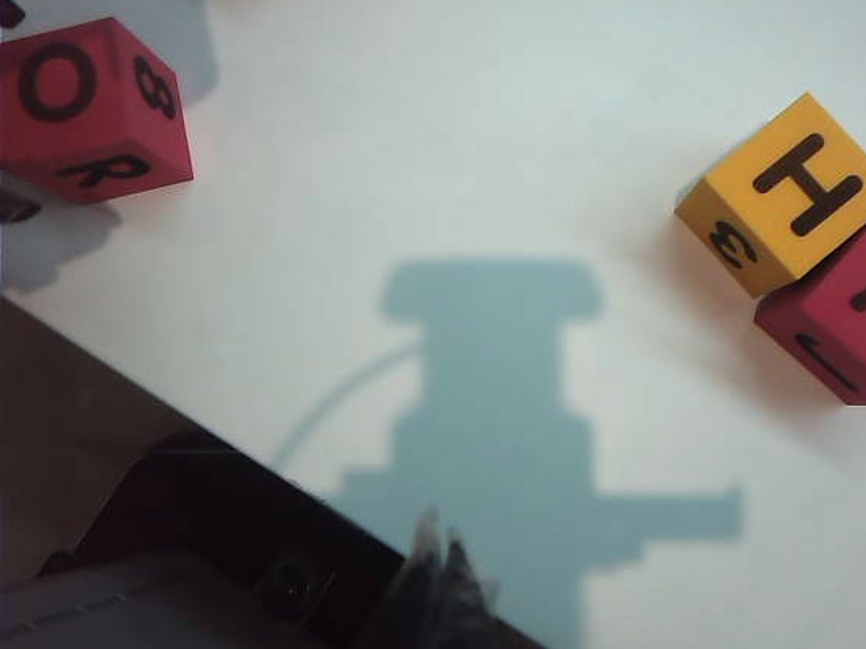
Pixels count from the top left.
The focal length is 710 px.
Question: The pink-red block @ [91, 117] left of the gripper? Reply YES or NO.
Answer: YES.

Question: How far past the fingertips, in the pointing direction, is the pink-red block @ [91, 117] (inches)?
Answer: 7.5 in.

